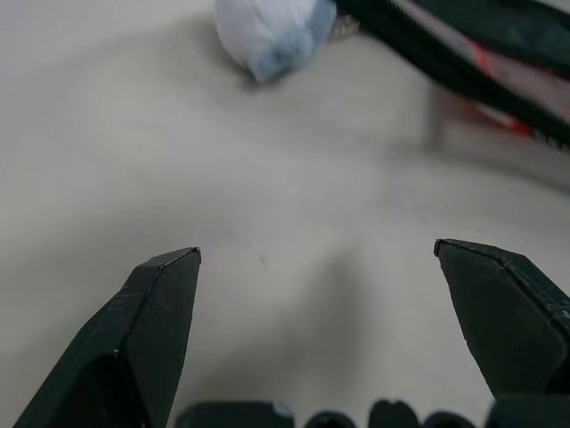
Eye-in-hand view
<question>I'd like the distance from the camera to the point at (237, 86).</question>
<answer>18.9 centimetres</answer>
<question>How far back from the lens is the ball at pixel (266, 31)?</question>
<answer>17.1 centimetres</answer>
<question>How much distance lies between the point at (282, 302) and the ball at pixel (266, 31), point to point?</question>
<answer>12.9 centimetres</answer>
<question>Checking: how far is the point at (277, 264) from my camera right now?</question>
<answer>13.6 centimetres</answer>
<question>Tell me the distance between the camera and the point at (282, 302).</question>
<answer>12.7 centimetres</answer>
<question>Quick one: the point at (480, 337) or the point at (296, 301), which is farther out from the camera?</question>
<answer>The point at (296, 301)</answer>
